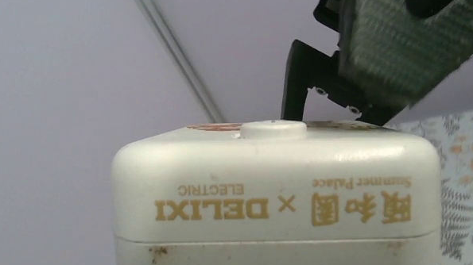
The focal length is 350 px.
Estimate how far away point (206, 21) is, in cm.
74.6
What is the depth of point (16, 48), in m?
0.525
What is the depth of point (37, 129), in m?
0.535
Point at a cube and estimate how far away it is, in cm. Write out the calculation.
Position in the image: (274, 214)
Edges: (114, 226), (440, 226)
Size in pixels = 440 − 114 = 326 px
Real size ≈ 5.2 cm
Distance = focal length × real size / size in pixels = 350 × 5.2 / 326 = 5.6 cm
